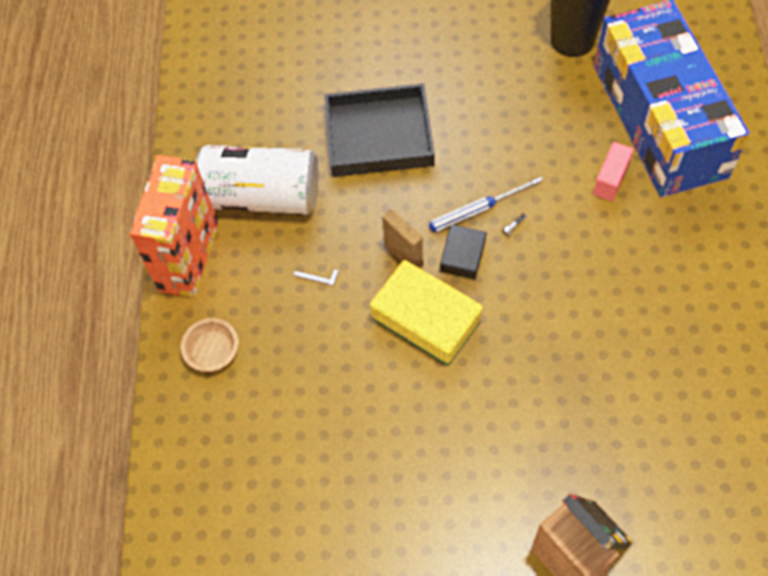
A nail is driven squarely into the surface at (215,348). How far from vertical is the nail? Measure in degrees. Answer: 0 deg.
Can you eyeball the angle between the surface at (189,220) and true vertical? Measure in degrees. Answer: 0 deg.
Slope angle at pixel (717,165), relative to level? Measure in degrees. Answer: 90 deg.
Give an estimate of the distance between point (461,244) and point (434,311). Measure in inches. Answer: 4 in.
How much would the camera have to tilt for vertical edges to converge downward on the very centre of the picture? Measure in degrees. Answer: 28 deg.
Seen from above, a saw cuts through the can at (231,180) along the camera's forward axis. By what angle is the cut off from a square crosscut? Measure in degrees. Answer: 5 deg.
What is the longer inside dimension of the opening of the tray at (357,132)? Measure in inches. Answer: 4 in.
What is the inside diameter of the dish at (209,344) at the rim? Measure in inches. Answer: 2 in.
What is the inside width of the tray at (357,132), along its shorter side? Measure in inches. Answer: 4 in.
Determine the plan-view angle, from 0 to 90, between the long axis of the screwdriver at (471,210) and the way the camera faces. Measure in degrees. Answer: 68 deg.
